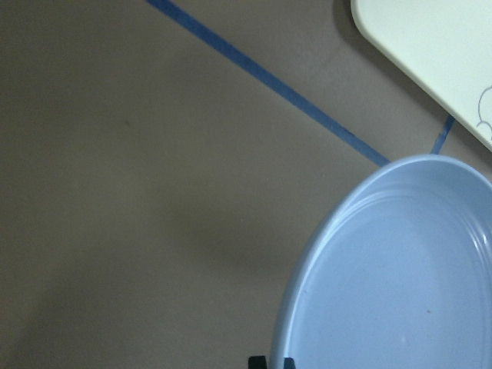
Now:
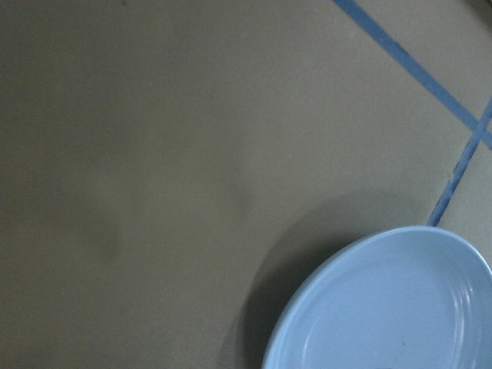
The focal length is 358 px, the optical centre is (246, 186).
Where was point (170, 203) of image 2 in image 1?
[164, 266]
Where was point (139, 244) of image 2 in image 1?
[141, 298]
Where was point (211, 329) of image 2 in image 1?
[198, 358]
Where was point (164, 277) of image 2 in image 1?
[161, 322]
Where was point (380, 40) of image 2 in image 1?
[329, 126]
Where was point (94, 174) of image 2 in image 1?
[106, 249]
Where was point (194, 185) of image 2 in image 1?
[182, 251]
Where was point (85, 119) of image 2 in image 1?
[98, 209]
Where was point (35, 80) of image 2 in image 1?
[60, 184]
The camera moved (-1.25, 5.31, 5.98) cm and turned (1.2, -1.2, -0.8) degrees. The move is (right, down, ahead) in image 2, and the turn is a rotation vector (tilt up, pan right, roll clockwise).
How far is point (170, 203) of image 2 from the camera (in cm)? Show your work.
Match in image 1: (164, 266)
Lens distortion: small
Without the rotation = (164, 266) rotated by (-1.2, 1.2, 0.8) degrees = (170, 272)
Disparity in y = 272 - 203 = 69 px
Pixels from centre = 272 - 186 = 86 px
Depth = (focal length * move down - pixels from centre * move ahead) / disparity = (358 * 5.31 - 86 * 5.98) / 69 = (1900.98 - 514.28) / 69 = 1386.7 / 69 = 20.1 cm
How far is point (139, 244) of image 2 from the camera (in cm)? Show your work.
Match in image 1: (141, 298)
Lens distortion: small
Without the rotation = (141, 298) rotated by (-1.2, 1.2, 0.8) degrees = (147, 304)
Disparity in y = 304 - 244 = 60 px
Pixels from centre = 304 - 186 = 118 px
Depth = (focal length * move down - pixels from centre * move ahead) / disparity = (358 * 5.31 - 118 * 5.98) / 60 = (1900.98 - 705.64) / 60 = 1195.34 / 60 = 19.9 cm
